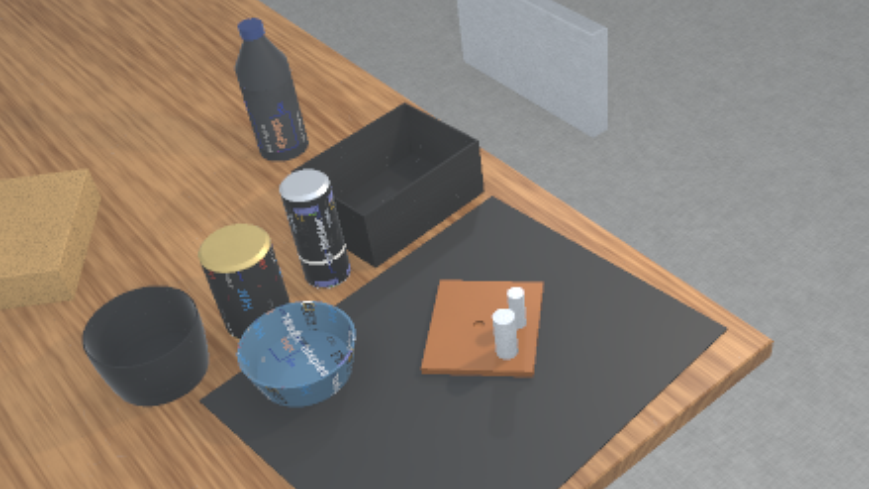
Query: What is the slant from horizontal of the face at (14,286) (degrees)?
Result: 88
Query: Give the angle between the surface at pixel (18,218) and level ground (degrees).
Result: 0
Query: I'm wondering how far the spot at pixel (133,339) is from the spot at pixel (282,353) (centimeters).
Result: 16.9
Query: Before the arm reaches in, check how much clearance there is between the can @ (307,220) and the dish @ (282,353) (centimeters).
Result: 6.1
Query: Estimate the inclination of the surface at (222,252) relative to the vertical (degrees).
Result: 90
